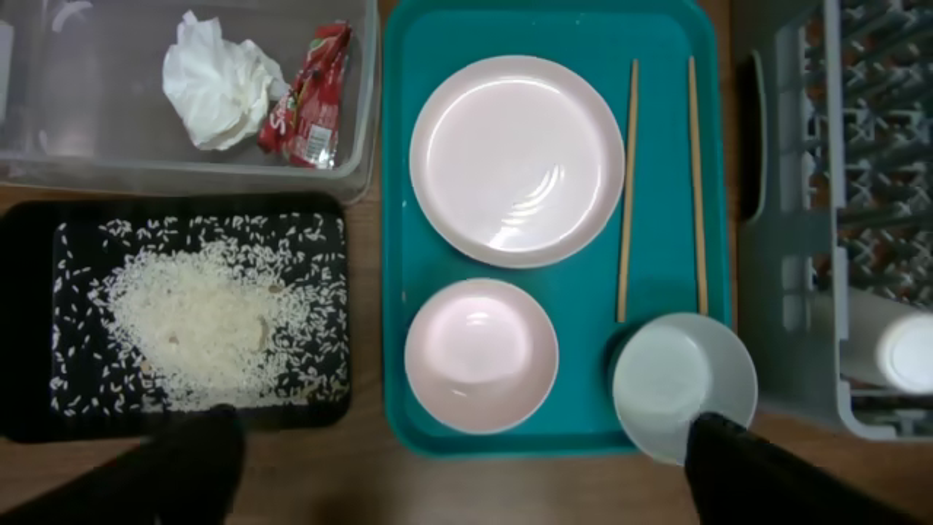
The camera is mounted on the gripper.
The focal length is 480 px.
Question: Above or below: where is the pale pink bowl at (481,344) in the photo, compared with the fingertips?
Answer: The pale pink bowl at (481,344) appears above the fingertips in the photo.

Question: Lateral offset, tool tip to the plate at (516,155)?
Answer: It comes to 0.043 m right.

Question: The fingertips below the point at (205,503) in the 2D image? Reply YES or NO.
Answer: NO.

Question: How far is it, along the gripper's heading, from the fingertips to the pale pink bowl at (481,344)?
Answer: 0.263 m more.

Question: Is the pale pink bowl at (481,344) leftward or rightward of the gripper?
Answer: Looks like right.

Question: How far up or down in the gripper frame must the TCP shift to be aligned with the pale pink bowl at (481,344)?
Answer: You'd move 0.169 m down.

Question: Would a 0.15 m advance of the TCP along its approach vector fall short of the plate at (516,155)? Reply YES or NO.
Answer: YES

